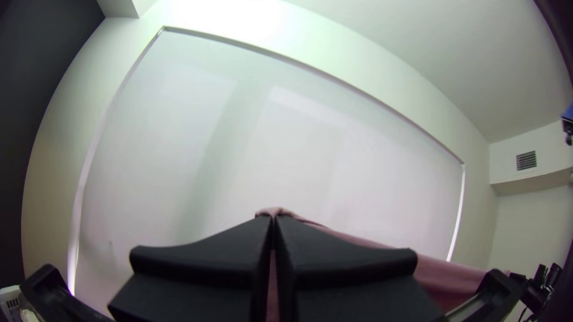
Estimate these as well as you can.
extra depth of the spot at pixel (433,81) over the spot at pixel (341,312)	97.0 cm.
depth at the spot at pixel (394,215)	78.2 cm.
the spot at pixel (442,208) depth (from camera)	84.9 cm.
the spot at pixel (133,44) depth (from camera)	71.1 cm.
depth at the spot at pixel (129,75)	68.4 cm.
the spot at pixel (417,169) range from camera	84.5 cm.
